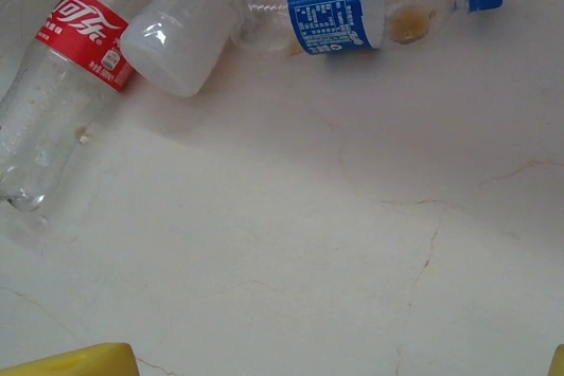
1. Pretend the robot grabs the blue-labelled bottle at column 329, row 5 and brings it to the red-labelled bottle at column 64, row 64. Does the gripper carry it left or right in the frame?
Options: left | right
left
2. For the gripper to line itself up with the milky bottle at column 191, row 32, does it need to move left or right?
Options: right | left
left
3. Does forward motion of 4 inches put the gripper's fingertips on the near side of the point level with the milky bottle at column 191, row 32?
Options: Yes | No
Yes
